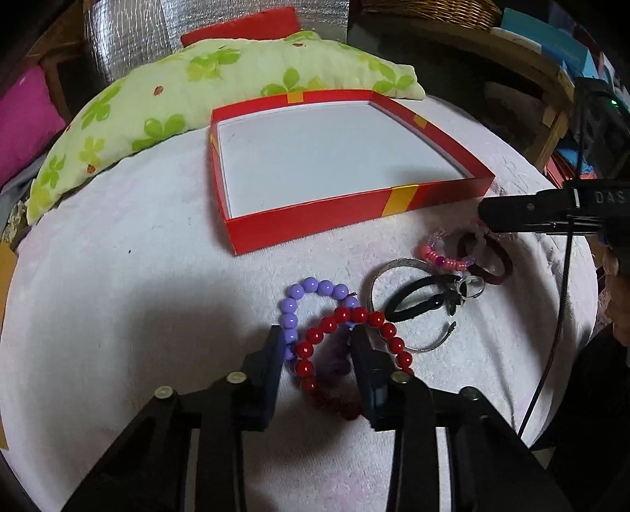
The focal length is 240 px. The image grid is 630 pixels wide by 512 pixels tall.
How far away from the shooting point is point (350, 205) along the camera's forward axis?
0.517 ft

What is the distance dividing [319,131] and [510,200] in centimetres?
22.7

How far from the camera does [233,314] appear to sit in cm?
14.2

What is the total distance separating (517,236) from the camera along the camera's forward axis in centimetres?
18.1

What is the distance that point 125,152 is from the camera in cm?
27.3

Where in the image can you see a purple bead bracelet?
(315, 284)

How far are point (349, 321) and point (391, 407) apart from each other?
0.067 m

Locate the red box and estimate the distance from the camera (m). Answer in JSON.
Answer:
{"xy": [314, 215], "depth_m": 0.155}

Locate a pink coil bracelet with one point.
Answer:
(433, 256)

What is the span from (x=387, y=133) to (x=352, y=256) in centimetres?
20.9

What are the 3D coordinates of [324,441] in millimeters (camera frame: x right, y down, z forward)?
(5, 90, 104)

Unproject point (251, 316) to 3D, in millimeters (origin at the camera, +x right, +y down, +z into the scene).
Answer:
(-38, 28, 141)

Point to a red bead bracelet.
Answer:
[393, 342]

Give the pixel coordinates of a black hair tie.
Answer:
(417, 307)

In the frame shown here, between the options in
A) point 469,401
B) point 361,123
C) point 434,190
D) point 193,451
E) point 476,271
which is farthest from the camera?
point 361,123

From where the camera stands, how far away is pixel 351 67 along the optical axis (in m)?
0.330

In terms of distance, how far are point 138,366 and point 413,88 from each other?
62.7 cm

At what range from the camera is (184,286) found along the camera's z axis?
15.3 cm

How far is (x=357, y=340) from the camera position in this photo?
106 mm

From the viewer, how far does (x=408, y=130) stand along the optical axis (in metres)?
0.283

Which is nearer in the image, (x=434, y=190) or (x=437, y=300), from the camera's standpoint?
(x=437, y=300)

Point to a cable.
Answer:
(560, 315)

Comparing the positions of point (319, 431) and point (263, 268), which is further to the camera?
point (263, 268)
